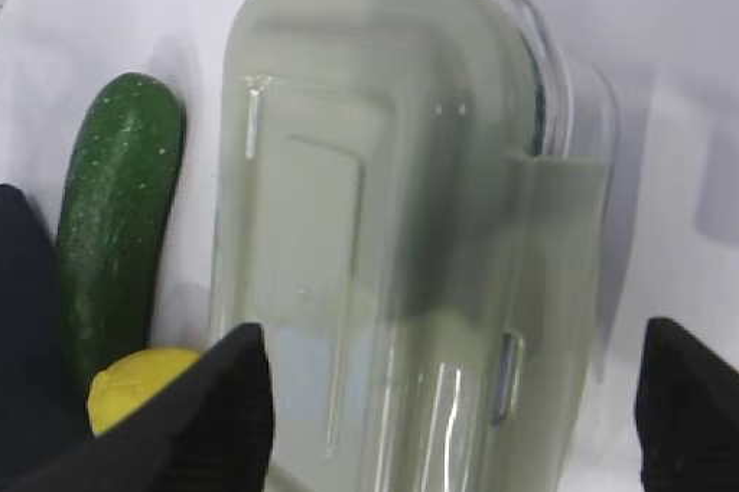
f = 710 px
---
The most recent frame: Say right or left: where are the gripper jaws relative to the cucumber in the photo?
right

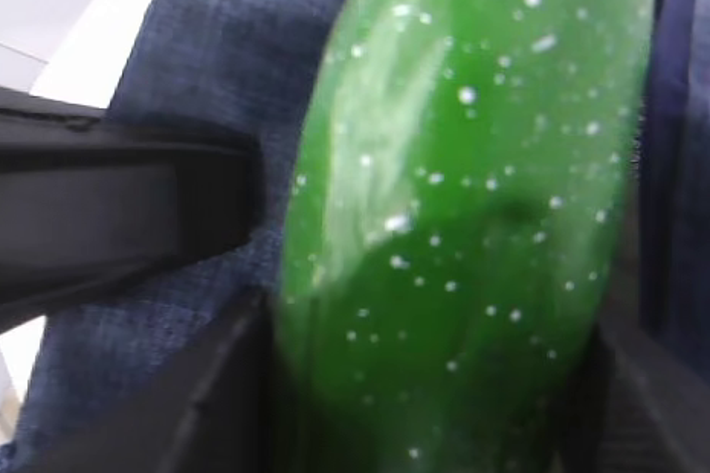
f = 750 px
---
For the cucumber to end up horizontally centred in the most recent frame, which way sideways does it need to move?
left

